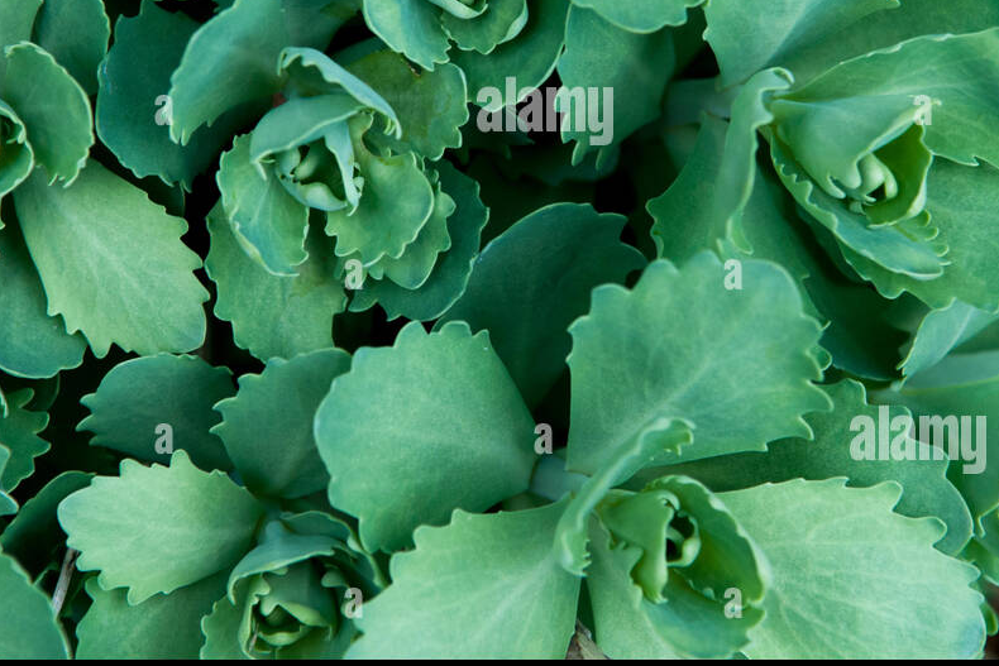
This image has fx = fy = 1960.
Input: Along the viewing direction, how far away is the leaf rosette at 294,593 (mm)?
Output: 281 mm.
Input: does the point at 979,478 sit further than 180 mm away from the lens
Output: Yep.
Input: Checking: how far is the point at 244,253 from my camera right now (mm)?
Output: 289 mm.
